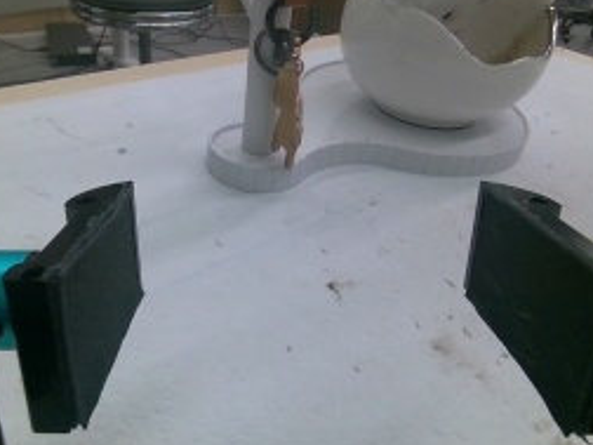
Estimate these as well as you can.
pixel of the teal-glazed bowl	No teal-glazed bowl visible.
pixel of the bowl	x=452, y=45
